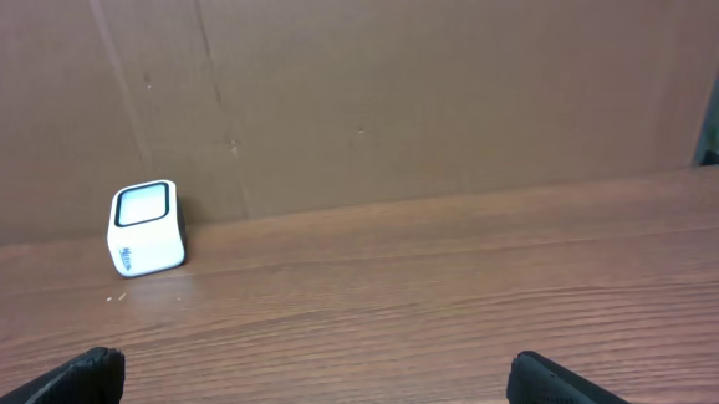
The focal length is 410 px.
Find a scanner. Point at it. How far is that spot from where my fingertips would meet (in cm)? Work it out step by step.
Where the fingertips would meet: pixel (316, 370), depth ≈ 9.5 cm
Scanner: pixel (146, 229), depth ≈ 51.6 cm
Forward = object depth - fingertip depth = 51.6 - 9.5 = 42.1 cm
Right of the fingertips ≈ -21.9 cm
Down from the fingertips ≈ -2.6 cm
Total distance = √(forward² + right² + down²) = √(42.1² + (-21.9)² + (-2.6)²) = 47.5 cm
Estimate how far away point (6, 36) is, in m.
0.560
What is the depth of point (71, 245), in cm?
66.2
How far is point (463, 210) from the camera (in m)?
0.566
